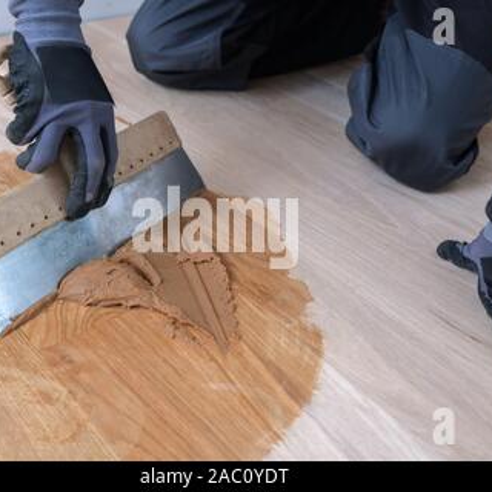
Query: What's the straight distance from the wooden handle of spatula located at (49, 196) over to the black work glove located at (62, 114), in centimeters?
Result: 11.8
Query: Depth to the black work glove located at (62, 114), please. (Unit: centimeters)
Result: 132.0
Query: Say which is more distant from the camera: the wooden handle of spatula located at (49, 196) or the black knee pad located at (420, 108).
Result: black knee pad
